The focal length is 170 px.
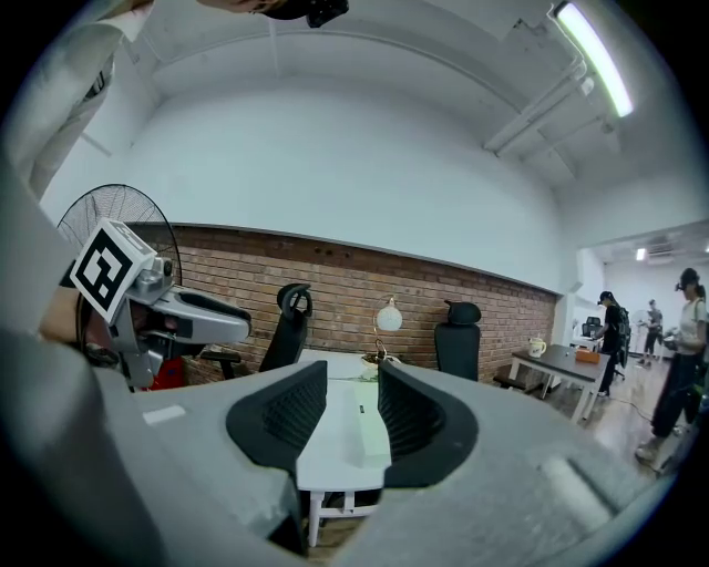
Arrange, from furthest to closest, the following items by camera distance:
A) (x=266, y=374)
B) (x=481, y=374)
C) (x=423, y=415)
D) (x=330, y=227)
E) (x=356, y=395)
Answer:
(x=481, y=374)
(x=330, y=227)
(x=356, y=395)
(x=266, y=374)
(x=423, y=415)

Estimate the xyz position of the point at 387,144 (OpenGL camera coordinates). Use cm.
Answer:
(26.7, 99.1, -101.7)

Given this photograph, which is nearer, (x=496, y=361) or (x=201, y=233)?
(x=201, y=233)

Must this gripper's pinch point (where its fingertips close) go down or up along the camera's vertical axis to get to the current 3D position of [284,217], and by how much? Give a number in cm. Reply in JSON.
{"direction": "up", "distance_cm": 41.4}

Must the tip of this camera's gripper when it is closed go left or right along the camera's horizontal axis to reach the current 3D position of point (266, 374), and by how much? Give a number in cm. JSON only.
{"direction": "left", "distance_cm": 4.1}

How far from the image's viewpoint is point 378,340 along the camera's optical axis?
41.09 inches

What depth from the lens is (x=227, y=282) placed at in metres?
0.960

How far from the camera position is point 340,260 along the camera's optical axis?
3.496 feet

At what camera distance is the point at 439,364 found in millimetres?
873

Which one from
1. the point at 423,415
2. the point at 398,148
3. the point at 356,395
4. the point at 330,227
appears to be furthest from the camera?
the point at 398,148

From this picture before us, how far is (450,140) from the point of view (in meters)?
1.114

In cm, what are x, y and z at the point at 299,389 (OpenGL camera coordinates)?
(-2.7, -5.8, -7.8)

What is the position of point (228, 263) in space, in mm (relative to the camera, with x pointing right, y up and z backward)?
(-808, 112, -967)

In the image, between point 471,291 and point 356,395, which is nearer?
point 356,395

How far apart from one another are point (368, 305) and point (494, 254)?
1.120 metres

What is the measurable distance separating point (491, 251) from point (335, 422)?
4.958ft

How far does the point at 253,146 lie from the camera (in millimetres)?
885

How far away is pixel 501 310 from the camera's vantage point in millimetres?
1255

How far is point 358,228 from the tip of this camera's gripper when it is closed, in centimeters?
92.1

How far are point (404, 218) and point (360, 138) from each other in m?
0.677

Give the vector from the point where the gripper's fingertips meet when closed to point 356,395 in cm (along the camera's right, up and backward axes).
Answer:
(2.5, -33.1, -38.3)

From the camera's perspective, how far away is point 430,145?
42.29 inches

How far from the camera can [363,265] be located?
1.085 meters

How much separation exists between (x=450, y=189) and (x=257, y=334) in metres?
1.710

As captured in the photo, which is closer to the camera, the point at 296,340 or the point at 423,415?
the point at 423,415

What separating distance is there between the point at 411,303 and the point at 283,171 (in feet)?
4.020

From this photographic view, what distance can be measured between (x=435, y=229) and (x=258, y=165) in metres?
1.251
